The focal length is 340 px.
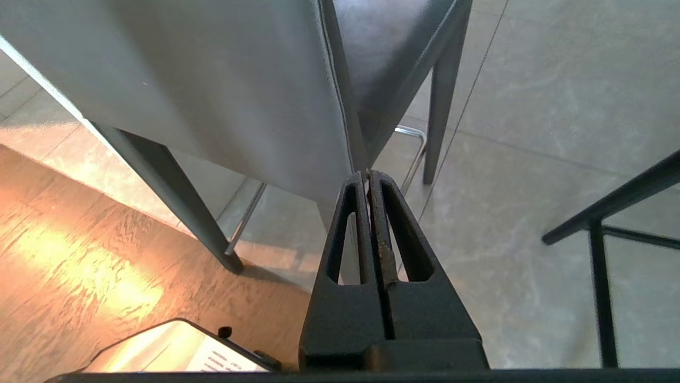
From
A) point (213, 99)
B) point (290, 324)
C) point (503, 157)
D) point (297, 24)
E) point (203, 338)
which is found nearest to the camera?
point (297, 24)

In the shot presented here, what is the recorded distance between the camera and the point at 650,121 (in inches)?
39.29

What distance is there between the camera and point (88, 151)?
115.3 centimetres

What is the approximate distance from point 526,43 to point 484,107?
36.6 centimetres

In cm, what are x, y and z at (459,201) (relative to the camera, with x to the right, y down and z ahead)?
(32.1, 2.1, 92.6)

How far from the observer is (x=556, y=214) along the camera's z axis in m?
0.88

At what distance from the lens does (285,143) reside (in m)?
0.26

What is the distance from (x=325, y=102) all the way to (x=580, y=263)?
2.834 feet

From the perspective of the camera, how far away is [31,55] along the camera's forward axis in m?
0.34

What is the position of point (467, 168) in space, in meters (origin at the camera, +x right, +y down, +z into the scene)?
(0.361, -0.072, 0.980)

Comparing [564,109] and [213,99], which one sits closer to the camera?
[213,99]

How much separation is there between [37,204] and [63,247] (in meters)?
0.22

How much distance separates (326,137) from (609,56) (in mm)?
1372

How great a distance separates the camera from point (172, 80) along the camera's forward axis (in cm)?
25.8

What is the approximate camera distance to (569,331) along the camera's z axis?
732mm

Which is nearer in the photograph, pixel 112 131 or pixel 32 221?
pixel 112 131

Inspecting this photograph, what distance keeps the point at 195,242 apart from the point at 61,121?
0.81 m

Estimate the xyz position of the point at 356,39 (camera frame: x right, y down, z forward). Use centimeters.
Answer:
(1.6, -17.4, 38.3)

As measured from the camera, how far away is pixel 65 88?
0.37 m

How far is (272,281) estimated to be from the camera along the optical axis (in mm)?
858

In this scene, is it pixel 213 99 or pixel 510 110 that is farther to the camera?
pixel 510 110

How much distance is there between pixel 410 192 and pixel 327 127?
761mm

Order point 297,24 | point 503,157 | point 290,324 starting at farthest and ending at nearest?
point 503,157 → point 290,324 → point 297,24
